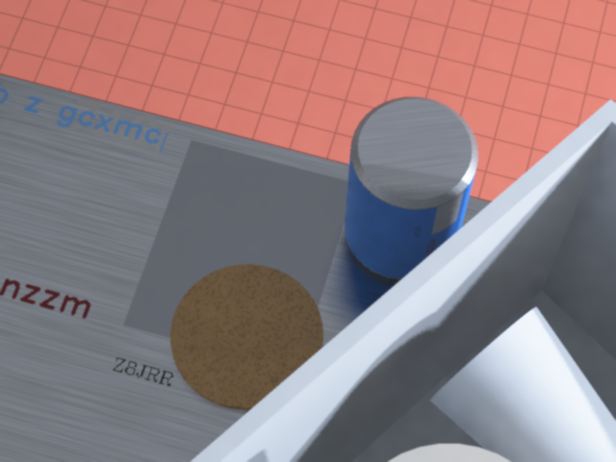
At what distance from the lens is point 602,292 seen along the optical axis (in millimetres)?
841

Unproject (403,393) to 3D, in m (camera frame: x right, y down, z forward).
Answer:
(0.055, 0.093, 0.822)

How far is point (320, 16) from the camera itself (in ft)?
6.848

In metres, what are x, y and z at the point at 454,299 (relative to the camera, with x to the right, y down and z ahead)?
(0.076, 0.036, 0.743)

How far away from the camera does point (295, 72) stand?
2.047m

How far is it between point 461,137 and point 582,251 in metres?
0.096

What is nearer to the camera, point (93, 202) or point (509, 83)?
point (93, 202)

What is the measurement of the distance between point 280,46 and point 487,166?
34.7cm

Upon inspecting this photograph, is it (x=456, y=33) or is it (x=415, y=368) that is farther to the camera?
(x=456, y=33)

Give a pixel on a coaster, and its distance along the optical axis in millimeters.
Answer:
[243,333], 890 millimeters

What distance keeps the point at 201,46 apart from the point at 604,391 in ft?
4.213

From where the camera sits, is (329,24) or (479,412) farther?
(329,24)

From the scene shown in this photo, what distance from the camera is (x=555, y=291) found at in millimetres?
890

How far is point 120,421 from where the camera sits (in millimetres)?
869

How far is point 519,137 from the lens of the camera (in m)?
2.007

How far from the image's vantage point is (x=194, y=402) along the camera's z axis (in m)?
0.875

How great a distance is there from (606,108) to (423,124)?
0.477 ft

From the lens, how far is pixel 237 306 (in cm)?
89.8
